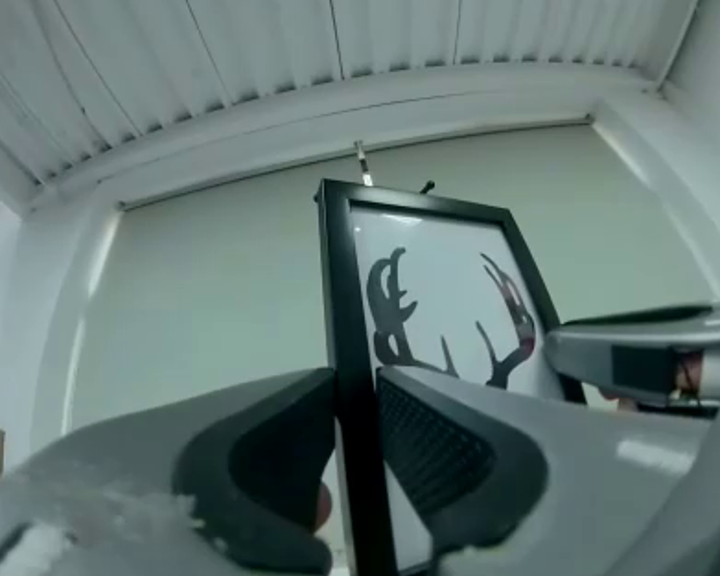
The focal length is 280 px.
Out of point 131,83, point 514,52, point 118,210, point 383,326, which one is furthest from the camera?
point 118,210

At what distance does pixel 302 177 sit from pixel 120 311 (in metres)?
1.28

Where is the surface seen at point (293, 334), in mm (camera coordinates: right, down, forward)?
(-267, 192, 1129)

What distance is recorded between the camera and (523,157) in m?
1.37

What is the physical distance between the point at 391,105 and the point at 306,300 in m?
1.19

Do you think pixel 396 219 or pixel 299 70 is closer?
pixel 396 219

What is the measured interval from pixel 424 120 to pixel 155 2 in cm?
161.8

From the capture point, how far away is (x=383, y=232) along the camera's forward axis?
14.4 cm

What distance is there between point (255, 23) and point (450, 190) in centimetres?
136.3

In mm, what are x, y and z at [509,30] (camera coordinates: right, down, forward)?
(960, -1508, 1124)

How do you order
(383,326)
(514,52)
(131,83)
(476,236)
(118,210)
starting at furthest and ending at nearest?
1. (118,210)
2. (514,52)
3. (131,83)
4. (476,236)
5. (383,326)

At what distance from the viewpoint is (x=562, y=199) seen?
4.060 feet

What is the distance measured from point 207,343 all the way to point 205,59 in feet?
4.93

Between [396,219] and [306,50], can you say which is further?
[306,50]

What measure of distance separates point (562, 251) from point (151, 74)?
7.849ft

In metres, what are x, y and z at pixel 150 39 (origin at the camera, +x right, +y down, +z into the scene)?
(-1.124, -1.255, 0.855)

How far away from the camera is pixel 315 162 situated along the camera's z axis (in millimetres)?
1515

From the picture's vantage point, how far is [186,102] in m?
1.27

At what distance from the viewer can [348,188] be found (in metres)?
0.14

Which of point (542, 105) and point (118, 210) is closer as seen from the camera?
point (542, 105)

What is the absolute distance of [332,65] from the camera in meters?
1.26

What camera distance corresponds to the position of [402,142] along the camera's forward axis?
1471 mm

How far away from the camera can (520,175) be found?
1324 millimetres
